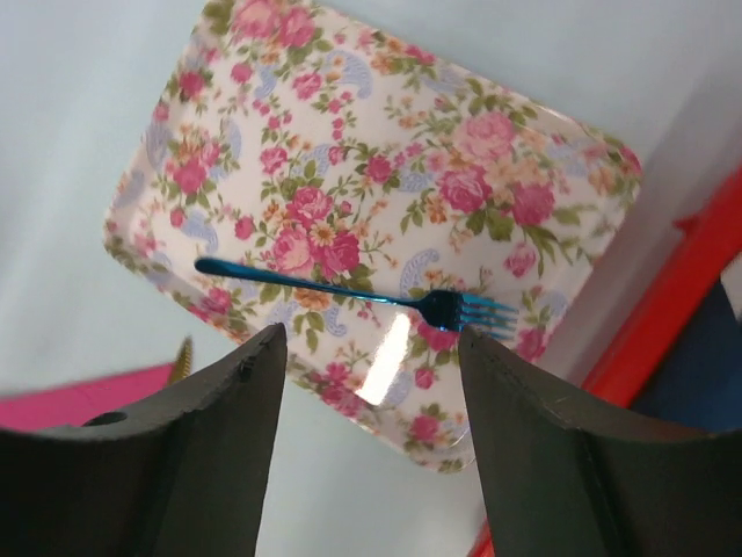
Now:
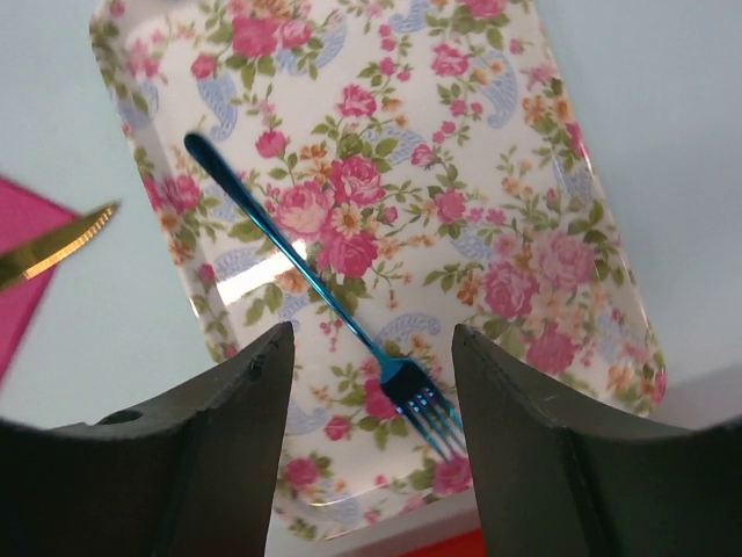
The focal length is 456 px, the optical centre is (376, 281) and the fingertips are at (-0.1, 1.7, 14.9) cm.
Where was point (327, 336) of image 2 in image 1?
[368, 319]
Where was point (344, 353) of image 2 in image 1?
[387, 321]
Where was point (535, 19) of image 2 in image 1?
[332, 12]
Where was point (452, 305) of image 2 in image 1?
[433, 231]
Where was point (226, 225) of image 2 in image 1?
[255, 299]
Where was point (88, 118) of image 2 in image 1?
[139, 300]
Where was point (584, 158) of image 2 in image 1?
[435, 60]
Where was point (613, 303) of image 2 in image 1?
[547, 132]
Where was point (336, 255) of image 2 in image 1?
[333, 261]
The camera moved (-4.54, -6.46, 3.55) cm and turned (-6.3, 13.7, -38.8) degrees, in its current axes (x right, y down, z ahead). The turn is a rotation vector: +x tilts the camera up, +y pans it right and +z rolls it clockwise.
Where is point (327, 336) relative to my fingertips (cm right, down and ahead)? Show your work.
Match in image 1: (368, 319)
Lens distortion: small
Corrected for the turn = (368, 319) rotated by (6.3, -13.7, 38.8) degrees = (258, 222)
Disparity in y = 222 - 336 = -114 px
Pixels from centre = 222 - 281 = -59 px
Depth = (focal length * move down - pixels from centre * move ahead) / disparity = (456 * (-6.46) - (-59) * 3.55) / (-114) = (-2945.76 - (-209.45)) / (-114) = -2736.31 / (-114) = 24.0 cm
Right of the camera = (x - centre x) * depth / focal length = (327 - 376) * 24.0 / 456 = -2.6 cm
Down from the camera = (y - centre y) * depth / focal length = (336 - 281) * 24.0 / 456 = 2.9 cm
Offset = (right, down, depth) - fingertips = (-2.6, 2.9, 24.0) - (-0.1, 1.7, 14.9) = (-2.5, 1.2, 9.1) cm
Is that point where the fingertips would close? no
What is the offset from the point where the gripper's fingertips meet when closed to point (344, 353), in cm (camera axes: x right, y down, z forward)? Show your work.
Match in image 1: (387, 321)
Lens distortion: small
Corrected for the turn = (387, 321) rotated by (6.3, -13.7, 38.8) degrees = (273, 236)
Disparity in y = 236 - 353 = -117 px
Pixels from centre = 236 - 281 = -45 px
Depth = (focal length * move down - pixels from centre * move ahead) / disparity = (456 * (-6.46) - (-45) * 3.55) / (-117) = (-2945.76 - (-159.75)) / (-117) = -2786.01 / (-117) = 23.8 cm
Right of the camera = (x - centre x) * depth / focal length = (344 - 376) * 23.8 / 456 = -1.7 cm
Down from the camera = (y - centre y) * depth / focal length = (353 - 281) * 23.8 / 456 = 3.8 cm
Offset = (right, down, depth) - fingertips = (-1.7, 3.8, 23.8) - (-0.1, 1.7, 14.9) = (-1.6, 2.1, 8.9) cm
Is that point where the fingertips would close? no
